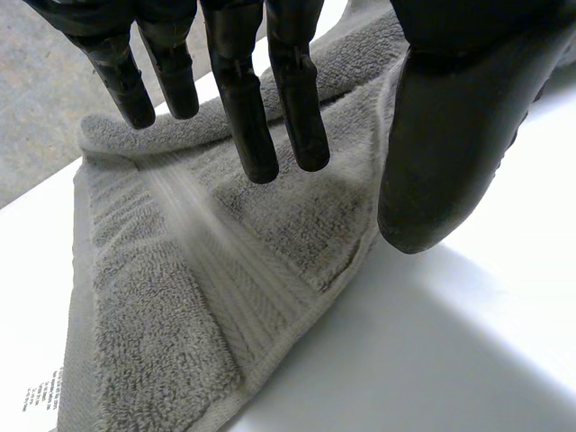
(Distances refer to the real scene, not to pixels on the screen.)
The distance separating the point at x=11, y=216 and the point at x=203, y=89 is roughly 34.6 cm.
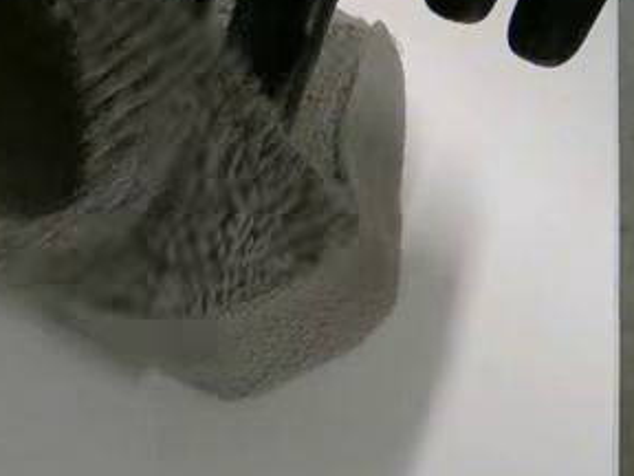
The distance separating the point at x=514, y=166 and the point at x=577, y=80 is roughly 9.4 cm.
